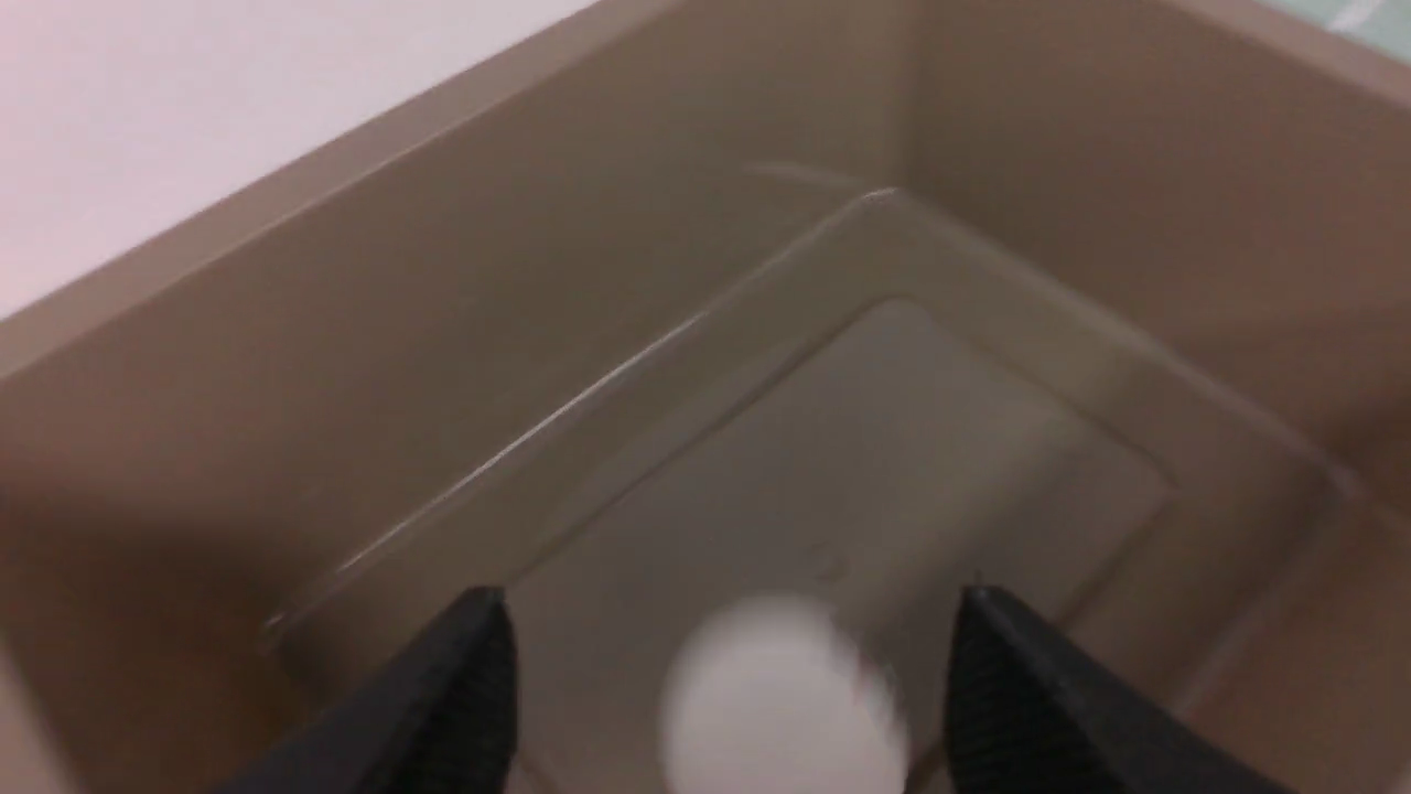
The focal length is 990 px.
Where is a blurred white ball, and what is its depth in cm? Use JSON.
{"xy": [777, 695], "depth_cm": 23.0}
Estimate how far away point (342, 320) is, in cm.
21.6
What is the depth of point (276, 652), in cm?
24.1
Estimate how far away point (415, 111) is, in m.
0.209
